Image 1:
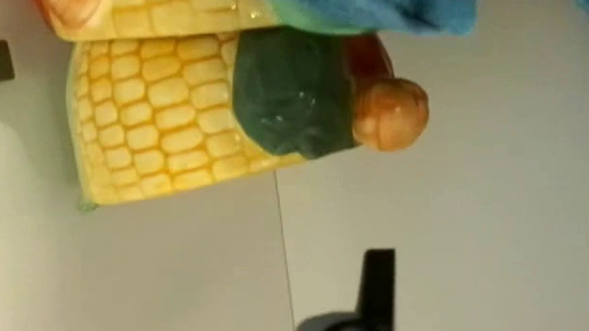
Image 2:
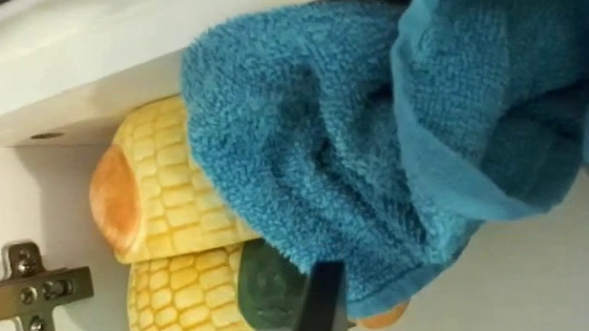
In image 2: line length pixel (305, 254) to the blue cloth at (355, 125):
1.9 in
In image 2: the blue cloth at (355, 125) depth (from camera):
8.3 in
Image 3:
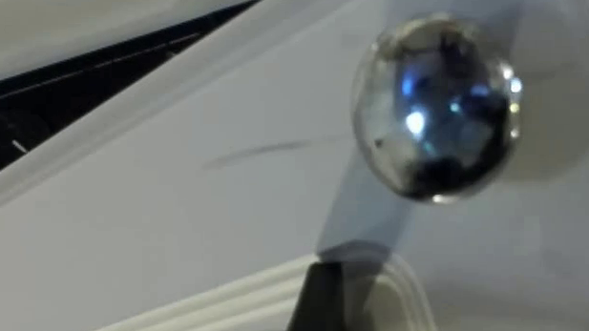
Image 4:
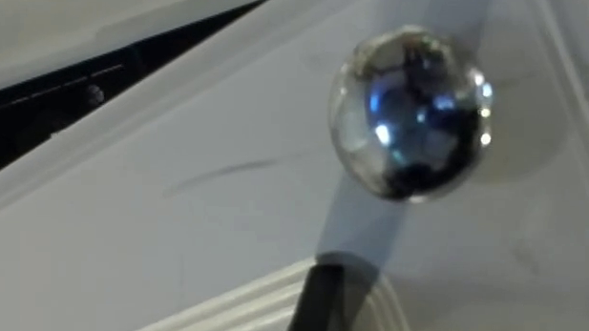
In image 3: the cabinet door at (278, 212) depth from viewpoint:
6.4 in
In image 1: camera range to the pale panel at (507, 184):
17.3 in
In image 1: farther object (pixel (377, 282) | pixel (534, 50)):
pixel (534, 50)
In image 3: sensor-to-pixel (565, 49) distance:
4.8 in
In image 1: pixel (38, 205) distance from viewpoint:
13.2 in
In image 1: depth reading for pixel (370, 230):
19.8 in
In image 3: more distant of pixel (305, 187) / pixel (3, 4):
pixel (3, 4)
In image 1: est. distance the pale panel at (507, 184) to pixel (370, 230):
4.3 in
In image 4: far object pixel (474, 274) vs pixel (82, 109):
pixel (82, 109)
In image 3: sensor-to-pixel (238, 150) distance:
6.6 in
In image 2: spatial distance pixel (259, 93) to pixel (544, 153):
3.6 in
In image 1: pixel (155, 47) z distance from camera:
9.6 in
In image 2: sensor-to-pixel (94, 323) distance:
15.1 in
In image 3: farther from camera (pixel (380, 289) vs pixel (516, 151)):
pixel (380, 289)
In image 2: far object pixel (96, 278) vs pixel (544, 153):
pixel (96, 278)
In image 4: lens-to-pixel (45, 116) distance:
11.8 in
